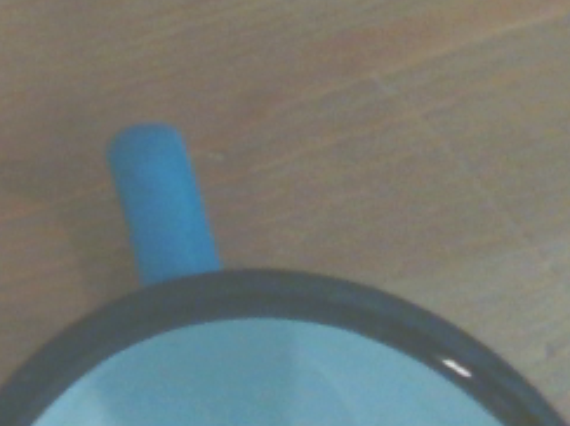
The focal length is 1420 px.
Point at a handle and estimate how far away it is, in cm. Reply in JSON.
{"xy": [158, 194], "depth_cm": 20.3}
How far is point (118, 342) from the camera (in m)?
0.181
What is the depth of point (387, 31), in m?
0.264
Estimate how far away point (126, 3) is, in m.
0.270
